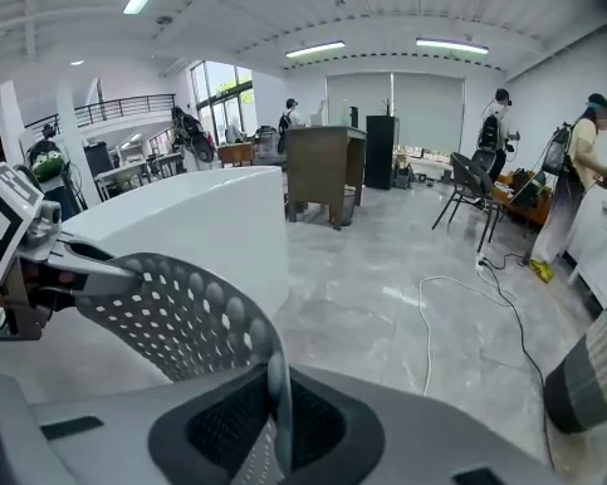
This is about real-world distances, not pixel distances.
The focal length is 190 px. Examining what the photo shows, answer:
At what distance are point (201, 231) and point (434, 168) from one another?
528.6cm

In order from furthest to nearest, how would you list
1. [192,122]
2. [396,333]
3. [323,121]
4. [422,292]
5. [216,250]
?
1. [192,122]
2. [323,121]
3. [422,292]
4. [396,333]
5. [216,250]

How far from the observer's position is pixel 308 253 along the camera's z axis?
1230 millimetres

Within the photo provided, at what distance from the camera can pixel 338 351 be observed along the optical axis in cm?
63.5

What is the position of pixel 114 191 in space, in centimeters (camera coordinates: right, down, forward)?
(-279.5, -90.2, 203.6)

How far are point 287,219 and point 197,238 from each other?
4.524 feet

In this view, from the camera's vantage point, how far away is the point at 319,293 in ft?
2.968

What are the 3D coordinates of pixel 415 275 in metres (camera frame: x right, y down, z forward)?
(0.643, 0.173, 1.023)

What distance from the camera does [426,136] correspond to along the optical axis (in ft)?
13.575

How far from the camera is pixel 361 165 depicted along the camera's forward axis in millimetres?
1911

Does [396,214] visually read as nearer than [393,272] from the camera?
No

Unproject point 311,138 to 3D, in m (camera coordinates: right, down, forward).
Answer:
(0.068, -0.730, 1.290)

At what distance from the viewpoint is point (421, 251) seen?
1254 millimetres

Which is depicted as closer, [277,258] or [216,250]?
[216,250]

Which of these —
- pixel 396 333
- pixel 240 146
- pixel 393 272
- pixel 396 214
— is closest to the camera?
pixel 396 333

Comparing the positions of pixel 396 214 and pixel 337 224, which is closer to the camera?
pixel 337 224

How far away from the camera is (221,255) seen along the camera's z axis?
0.457 m

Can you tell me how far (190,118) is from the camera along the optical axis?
7.879ft

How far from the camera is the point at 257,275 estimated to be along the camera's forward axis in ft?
2.035

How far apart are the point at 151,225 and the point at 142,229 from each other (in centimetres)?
1.8

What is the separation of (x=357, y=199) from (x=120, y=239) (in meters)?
2.094

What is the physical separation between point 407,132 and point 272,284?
536.3 cm

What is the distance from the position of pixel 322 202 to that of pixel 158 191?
1105 millimetres
